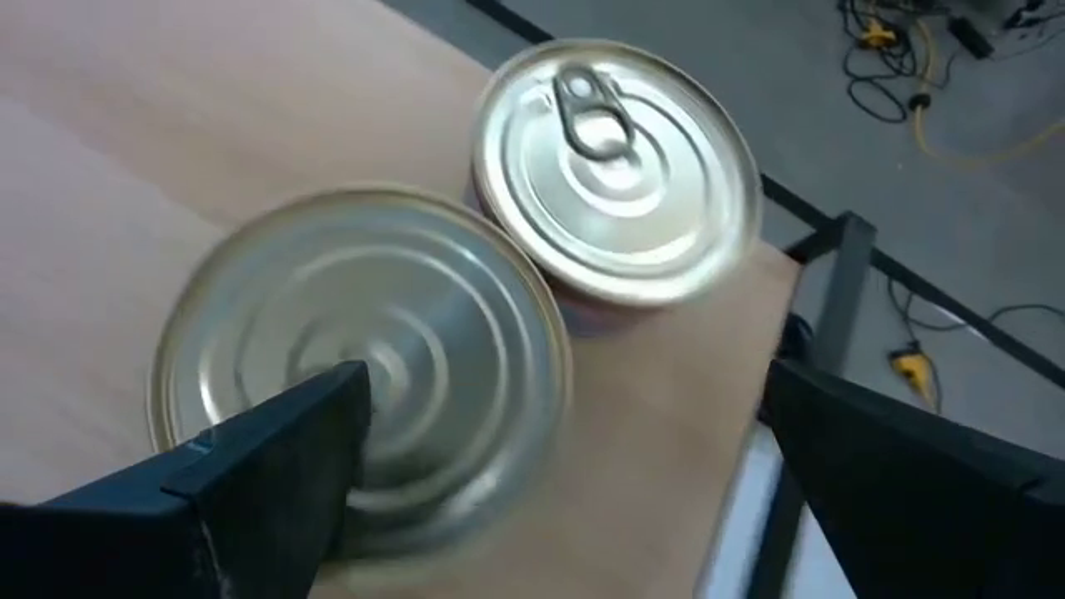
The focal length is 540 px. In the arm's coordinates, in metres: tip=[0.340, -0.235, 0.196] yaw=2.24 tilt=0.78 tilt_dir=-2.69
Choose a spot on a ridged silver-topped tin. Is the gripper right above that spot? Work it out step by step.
Ridged silver-topped tin: at (436, 341)
Where the gripper would land: (558, 406)
Offset right in the image ~ -0.028 m
Offset up in the image ~ 0.012 m
Image right, in the arm's axes = (cos(yaw), sin(yaw)) = (cos(2.24), sin(2.24)) = (-0.620, 0.784)
Image up, in the arm's axes = (-sin(yaw), cos(yaw)) = (-0.784, -0.620)
Move = offset right * image right + offset up * image up = -0.028 * (-0.620, 0.784) + 0.012 * (-0.784, -0.620) = (0.008, -0.029) m
Target = tip + move = (0.340, -0.235) + (0.008, -0.029) = (0.348, -0.264) m
Length of the move = sqrt(0.008**2 + (-0.029)**2) = 0.030 m
Lined up (within 0.02 m)? 0.030 >= 0.02, so no
